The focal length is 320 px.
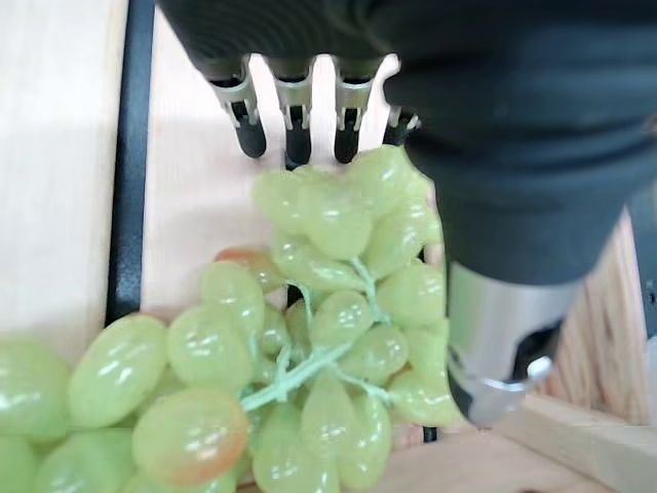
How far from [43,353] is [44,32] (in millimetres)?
140

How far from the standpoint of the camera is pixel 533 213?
0.156ft

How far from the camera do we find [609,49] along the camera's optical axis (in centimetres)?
3.8

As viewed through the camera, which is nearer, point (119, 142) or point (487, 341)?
point (487, 341)

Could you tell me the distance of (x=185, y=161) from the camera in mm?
154

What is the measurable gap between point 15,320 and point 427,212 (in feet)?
0.567

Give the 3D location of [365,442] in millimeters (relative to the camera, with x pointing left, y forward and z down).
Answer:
(-11, 111, 62)

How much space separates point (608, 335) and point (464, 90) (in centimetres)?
18.8

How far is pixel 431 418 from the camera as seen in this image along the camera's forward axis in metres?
0.119

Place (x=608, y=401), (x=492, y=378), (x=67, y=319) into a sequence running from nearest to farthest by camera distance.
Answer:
1. (x=492, y=378)
2. (x=67, y=319)
3. (x=608, y=401)

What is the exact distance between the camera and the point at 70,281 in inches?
5.37

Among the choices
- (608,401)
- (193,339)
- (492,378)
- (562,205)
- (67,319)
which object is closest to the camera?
(562,205)

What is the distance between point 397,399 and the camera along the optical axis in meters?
0.120

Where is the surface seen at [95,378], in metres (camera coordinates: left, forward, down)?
(0.072, 0.097, 0.035)

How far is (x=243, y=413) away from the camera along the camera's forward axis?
0.313 feet

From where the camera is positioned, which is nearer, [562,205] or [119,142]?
[562,205]

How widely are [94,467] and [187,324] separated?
4.4 cm

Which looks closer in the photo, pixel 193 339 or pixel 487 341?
pixel 487 341

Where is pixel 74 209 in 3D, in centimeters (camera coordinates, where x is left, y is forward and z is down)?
(11.3, 13.9, -2.4)

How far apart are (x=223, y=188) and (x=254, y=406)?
0.329ft

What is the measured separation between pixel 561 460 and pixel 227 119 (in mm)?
236

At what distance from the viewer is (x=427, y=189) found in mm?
139

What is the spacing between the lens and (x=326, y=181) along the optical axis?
0.388ft
